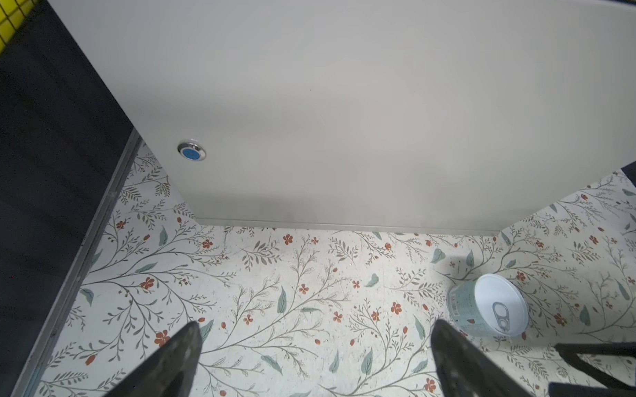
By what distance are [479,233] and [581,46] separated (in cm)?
34.1

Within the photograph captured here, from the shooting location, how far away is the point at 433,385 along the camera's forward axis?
31.7 cm

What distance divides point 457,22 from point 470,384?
0.577 ft

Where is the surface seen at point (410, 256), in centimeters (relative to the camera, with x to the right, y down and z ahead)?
(15.9, 9.4, 40.3)

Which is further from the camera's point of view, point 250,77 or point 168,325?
point 168,325

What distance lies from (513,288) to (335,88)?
367mm

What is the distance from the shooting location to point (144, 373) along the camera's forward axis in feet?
0.21

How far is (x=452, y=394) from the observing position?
8.2 cm

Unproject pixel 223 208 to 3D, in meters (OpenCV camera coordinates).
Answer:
(-0.139, 0.014, 0.340)

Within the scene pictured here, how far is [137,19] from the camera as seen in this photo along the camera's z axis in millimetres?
141

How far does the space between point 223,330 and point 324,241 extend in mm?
192

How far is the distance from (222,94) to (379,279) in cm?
32.9

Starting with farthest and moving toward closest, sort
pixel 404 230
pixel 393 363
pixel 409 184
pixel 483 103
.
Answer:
pixel 404 230
pixel 393 363
pixel 409 184
pixel 483 103

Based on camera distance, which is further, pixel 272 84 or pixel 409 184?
pixel 409 184

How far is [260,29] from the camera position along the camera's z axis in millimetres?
147

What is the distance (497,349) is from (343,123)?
1.296 feet

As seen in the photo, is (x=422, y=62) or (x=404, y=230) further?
(x=404, y=230)

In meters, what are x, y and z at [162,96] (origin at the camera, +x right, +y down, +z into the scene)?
(-0.125, -0.077, 0.185)

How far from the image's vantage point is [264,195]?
312 millimetres

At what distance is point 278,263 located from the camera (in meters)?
0.37

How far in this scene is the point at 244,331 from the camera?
0.32 m

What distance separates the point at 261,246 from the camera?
0.38 metres

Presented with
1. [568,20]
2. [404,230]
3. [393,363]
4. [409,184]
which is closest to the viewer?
[568,20]
